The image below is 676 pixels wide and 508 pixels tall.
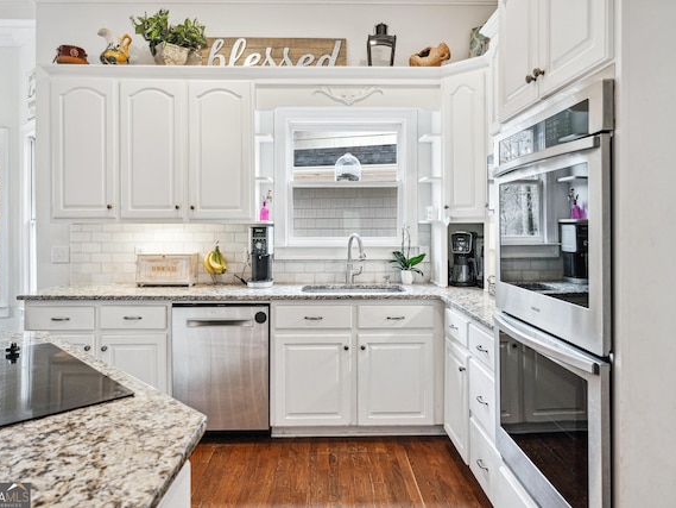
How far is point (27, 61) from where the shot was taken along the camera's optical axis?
14.2ft

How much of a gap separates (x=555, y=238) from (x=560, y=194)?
13 centimetres

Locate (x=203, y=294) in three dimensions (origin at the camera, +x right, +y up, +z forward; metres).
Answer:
(-0.80, -0.24, 2.90)

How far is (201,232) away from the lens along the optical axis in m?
3.46

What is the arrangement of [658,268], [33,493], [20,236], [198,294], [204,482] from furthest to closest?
[20,236]
[198,294]
[204,482]
[658,268]
[33,493]

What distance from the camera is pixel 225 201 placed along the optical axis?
3154mm

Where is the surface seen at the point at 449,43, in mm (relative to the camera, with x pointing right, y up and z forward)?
(801, 1509, 3499)

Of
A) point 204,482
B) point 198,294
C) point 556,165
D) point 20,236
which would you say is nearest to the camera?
point 556,165

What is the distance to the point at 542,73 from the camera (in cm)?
156

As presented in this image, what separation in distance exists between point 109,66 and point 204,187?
990mm

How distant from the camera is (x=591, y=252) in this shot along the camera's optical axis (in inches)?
49.4

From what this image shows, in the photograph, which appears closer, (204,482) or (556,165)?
(556,165)

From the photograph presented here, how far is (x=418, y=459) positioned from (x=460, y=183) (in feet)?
5.43

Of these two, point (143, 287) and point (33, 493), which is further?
point (143, 287)

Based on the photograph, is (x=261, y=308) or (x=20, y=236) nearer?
(x=261, y=308)

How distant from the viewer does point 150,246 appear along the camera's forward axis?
11.3 feet

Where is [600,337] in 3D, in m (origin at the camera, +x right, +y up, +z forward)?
(0.66, -0.21, 1.23)

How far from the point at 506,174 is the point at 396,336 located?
1.38m

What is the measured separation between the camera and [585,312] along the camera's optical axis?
128 cm

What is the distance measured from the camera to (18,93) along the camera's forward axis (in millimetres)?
4385

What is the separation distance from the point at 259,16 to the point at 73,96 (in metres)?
1.38

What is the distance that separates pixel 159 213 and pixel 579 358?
8.69ft

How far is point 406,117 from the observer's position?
3.50 metres
